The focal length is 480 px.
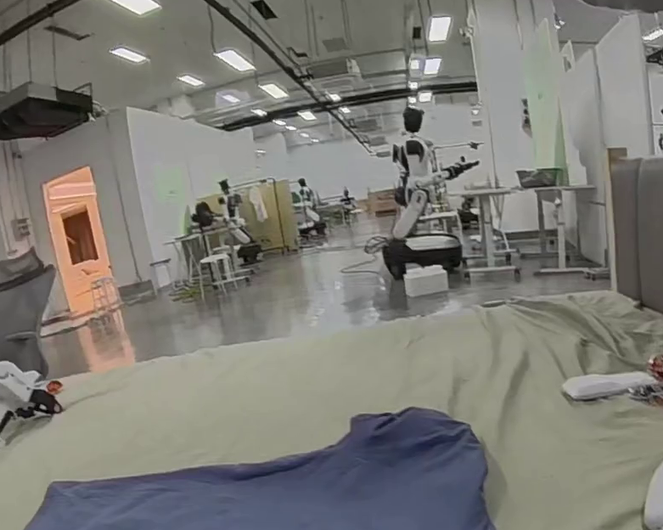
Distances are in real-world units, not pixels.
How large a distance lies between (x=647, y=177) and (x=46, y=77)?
8171 millimetres

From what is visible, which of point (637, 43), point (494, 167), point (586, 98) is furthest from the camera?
point (494, 167)

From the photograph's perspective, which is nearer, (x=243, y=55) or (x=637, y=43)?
(x=637, y=43)

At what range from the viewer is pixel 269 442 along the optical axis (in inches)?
26.29

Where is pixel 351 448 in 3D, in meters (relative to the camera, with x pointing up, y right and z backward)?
(-0.218, 0.022, -0.546)

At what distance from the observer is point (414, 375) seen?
814 mm

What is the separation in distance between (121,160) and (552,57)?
5.895 meters

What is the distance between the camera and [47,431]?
917 millimetres

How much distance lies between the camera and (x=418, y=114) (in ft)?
14.022

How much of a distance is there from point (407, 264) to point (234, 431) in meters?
3.570

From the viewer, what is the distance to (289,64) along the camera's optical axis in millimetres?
7741

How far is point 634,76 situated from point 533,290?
165.1cm

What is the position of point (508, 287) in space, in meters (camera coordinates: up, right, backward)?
(-0.134, 1.327, -3.485)

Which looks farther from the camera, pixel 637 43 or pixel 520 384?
pixel 637 43

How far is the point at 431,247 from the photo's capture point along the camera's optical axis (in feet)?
13.522

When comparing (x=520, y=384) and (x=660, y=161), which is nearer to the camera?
(x=520, y=384)

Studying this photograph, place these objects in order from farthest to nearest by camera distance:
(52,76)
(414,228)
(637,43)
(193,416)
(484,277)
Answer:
(52,76) → (414,228) → (484,277) → (637,43) → (193,416)

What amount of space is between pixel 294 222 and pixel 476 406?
683.0 cm

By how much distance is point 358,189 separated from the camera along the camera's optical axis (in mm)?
7452

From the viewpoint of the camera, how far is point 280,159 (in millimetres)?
7742

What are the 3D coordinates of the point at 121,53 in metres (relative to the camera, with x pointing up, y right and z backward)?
(3.598, -3.421, -7.193)

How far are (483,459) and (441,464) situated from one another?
0.048 meters

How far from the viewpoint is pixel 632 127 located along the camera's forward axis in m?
2.519
